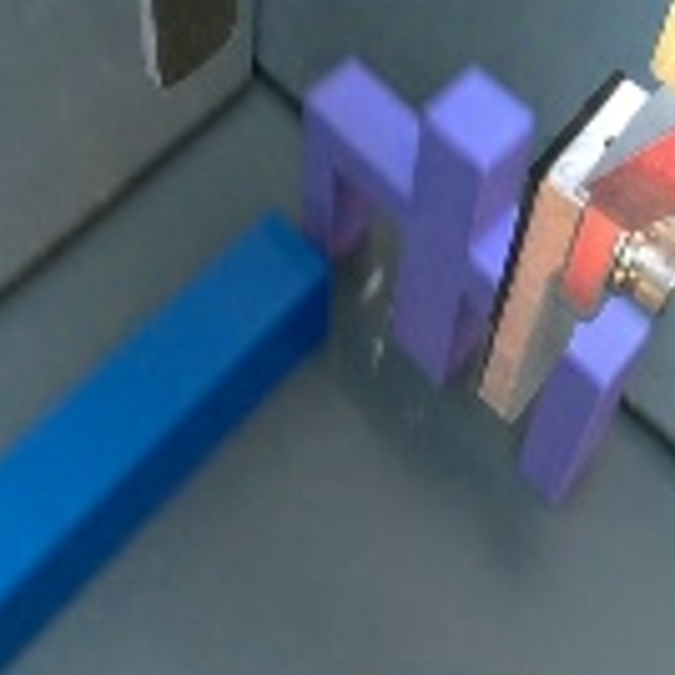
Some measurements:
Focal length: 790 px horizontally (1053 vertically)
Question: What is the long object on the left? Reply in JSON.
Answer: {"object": "blue bar"}

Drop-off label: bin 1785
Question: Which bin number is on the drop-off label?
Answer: The drop-off label says bin 1785.

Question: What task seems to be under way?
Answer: Grasping or placing a purple object

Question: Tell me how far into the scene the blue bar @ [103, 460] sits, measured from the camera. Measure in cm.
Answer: 29.0

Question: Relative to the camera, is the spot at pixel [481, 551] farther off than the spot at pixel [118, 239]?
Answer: No.

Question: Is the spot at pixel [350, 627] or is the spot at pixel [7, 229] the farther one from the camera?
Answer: spot at pixel [7, 229]

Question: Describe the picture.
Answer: A robot gripper is beside a purple blocky object with several legs, near a long blue bar on a grey surface.

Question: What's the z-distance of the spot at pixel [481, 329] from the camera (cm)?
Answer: 35.9

